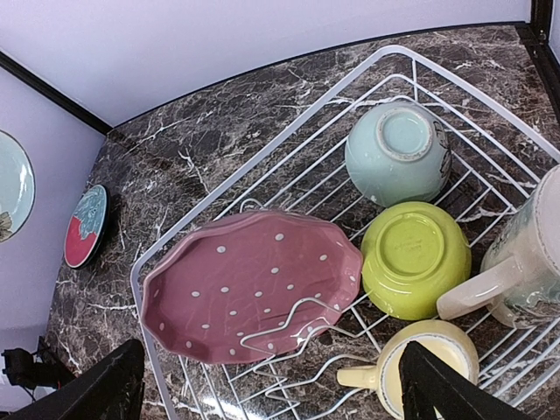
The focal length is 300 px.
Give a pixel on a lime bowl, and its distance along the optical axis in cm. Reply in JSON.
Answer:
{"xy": [416, 259], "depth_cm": 22.1}

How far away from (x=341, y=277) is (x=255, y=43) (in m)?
0.48

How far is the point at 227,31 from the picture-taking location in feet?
1.66

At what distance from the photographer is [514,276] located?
0.438 ft

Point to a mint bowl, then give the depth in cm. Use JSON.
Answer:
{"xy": [398, 154], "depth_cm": 24.4}

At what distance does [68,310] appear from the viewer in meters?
0.61

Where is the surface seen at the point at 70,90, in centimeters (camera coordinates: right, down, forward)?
(-62.1, -37.1, 73.0)

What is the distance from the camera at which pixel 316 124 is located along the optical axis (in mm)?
427

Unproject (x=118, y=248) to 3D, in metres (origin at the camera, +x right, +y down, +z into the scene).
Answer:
(-0.324, 0.080, 0.575)

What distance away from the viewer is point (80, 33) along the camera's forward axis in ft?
1.71

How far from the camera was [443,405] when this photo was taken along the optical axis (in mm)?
63

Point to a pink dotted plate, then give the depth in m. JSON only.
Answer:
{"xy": [254, 284], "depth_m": 0.245}

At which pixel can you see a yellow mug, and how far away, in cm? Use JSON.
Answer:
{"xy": [452, 352], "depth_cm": 13.7}

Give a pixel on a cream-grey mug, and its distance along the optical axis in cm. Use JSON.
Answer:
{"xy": [525, 254], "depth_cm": 11.9}

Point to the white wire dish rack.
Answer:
(389,50)

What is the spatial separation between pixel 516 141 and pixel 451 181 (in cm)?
10.4

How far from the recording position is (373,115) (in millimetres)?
272

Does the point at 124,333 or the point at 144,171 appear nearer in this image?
the point at 124,333

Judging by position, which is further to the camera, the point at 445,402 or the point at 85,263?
the point at 85,263

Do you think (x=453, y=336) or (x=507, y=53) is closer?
(x=453, y=336)

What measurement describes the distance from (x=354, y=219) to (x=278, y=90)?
0.29 meters

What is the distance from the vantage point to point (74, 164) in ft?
2.71

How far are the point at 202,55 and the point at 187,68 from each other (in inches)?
2.50
